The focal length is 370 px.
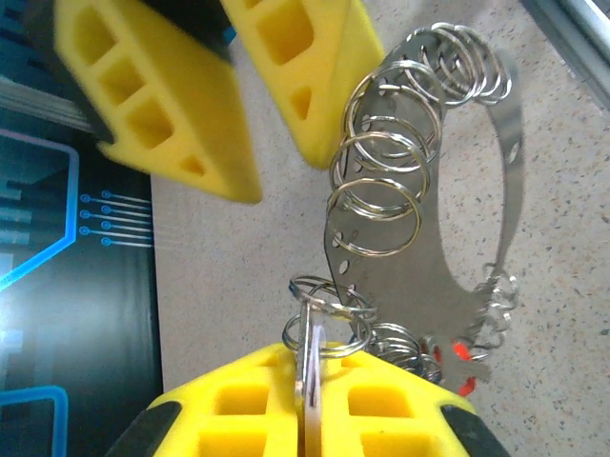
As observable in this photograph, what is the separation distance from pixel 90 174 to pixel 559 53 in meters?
0.806

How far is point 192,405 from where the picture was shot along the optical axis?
2.48 inches

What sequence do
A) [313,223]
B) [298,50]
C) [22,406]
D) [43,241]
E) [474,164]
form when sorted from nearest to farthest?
[298,50], [474,164], [313,223], [22,406], [43,241]

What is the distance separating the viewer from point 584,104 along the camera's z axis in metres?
0.262

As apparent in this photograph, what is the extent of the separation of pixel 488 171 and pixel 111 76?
292mm

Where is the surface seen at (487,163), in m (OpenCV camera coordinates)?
(0.151, -0.054, 0.306)

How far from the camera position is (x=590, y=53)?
0.879ft

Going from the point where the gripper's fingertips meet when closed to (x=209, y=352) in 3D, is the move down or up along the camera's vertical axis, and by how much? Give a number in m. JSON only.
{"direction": "down", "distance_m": 0.155}

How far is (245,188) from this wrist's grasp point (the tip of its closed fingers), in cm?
4.8

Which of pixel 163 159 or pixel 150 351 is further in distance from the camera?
pixel 150 351

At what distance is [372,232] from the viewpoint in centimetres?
10.7

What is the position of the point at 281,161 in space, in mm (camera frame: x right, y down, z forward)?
(-31, -90, 503)

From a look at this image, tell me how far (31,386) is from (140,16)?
0.656 meters

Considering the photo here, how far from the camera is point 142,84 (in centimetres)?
9.1

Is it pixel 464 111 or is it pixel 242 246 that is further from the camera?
pixel 242 246

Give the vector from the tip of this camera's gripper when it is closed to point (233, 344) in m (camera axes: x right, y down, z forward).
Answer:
(-0.102, 0.129, 0.427)

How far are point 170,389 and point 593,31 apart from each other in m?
0.709

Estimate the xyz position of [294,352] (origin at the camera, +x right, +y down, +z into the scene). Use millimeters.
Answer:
(-2, 28, 83)

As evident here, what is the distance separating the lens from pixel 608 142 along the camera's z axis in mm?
249

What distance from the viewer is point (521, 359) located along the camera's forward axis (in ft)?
0.875

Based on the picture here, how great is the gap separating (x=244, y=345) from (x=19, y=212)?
0.482 m

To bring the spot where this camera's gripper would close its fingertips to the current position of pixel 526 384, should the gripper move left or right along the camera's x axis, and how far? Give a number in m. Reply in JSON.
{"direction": "right", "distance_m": 0.157}

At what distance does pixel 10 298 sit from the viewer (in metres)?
0.582

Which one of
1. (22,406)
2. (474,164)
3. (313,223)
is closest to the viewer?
(474,164)

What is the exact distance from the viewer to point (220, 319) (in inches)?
21.69

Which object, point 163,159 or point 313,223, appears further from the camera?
point 313,223

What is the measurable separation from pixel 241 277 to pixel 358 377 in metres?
0.469
